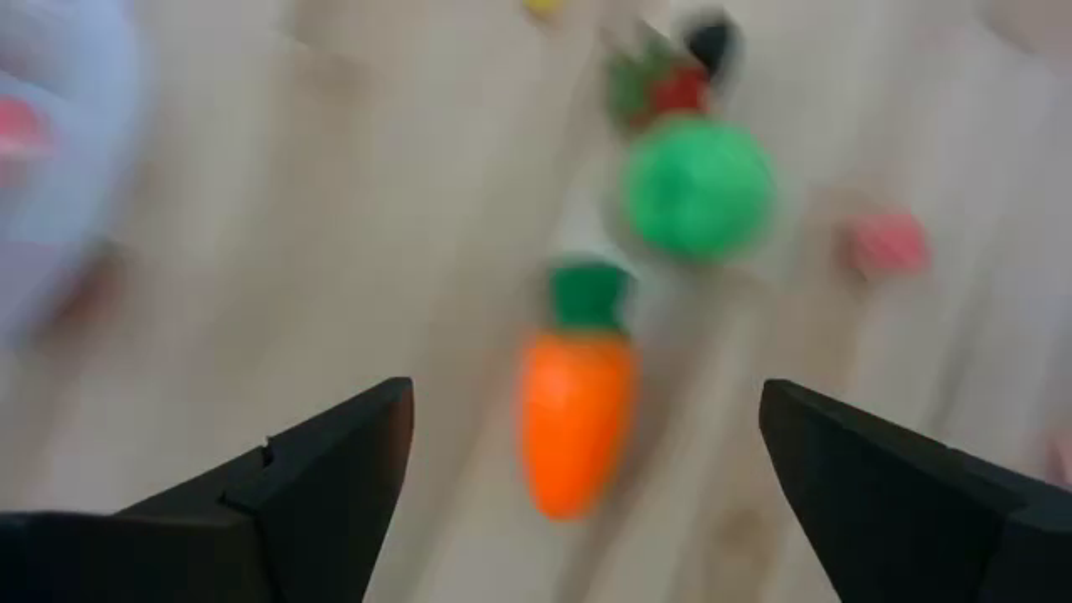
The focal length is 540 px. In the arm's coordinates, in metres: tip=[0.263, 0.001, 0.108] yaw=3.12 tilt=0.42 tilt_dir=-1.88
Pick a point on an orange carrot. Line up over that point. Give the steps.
Orange carrot: at (578, 376)
Going straight down, the gripper lands at: (541, 374)
Error right in the picture: about 0.012 m
Error up in the picture: about -0.001 m
Picture right, in the arm's axes = (cos(yaw), sin(yaw)) = (cos(3.12), sin(3.12)) = (-1.000, 0.022)
Picture up, in the arm's axes = (-sin(yaw), cos(yaw)) = (-0.022, -1.000)
Move = error right * picture right + error up * picture up = 0.012 * (-1.000, 0.022) + (-0.001) * (-0.022, -1.000) = (-0.012, 0.001) m
New position = tip + move = (0.263, 0.001) + (-0.012, 0.001) = (0.251, 0.002) m
Length of the move = sqrt((-0.012)^2 + 0.001^2) = 0.012 m
Lined up already (within 0.02 m)? 0.012 < 0.02, so yes
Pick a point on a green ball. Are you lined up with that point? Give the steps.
Green ball: at (697, 166)
Going straight down, the gripper lands at: (541, 374)
Error right in the picture: about 0.051 m
Error up in the picture: about 0.071 m
Picture right, in the arm's axes = (cos(yaw), sin(yaw)) = (cos(3.12), sin(3.12)) = (-1.000, 0.022)
Picture up, in the arm's axes = (-sin(yaw), cos(yaw)) = (-0.022, -1.000)
Move = error right * picture right + error up * picture up = 0.051 * (-1.000, 0.022) + 0.071 * (-0.022, -1.000) = (-0.053, -0.070) m
New position = tip + move = (0.263, 0.001) + (-0.053, -0.070) = (0.210, -0.069) m
Length of the move = sqrt((-0.053)^2 + (-0.070)^2) = 0.088 m
Lined up (within 0.02 m)? 0.088 >= 0.02, so no
